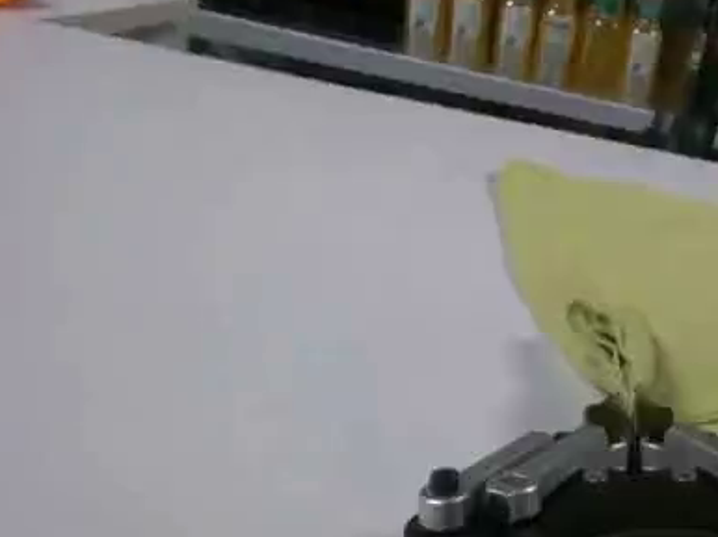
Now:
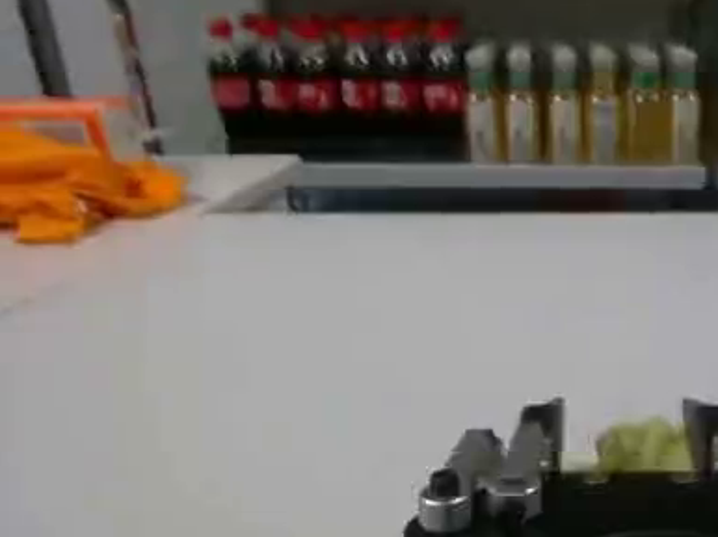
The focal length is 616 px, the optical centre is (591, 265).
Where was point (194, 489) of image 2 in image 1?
out of view
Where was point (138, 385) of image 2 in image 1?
out of view
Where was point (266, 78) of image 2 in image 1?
out of view
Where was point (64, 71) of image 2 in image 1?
out of view
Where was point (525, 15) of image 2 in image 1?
out of view
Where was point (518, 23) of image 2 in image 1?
out of view
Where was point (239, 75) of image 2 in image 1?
out of view
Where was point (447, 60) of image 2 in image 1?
out of view
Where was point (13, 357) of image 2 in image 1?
out of view
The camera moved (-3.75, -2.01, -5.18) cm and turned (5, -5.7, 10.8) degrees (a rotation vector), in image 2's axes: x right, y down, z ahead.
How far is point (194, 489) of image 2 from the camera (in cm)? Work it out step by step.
In image 1: out of view, so can't triangulate
Estimated depth: about 24.6 cm
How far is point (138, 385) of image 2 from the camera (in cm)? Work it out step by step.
In image 1: out of view, so can't triangulate
Estimated depth: about 31.4 cm
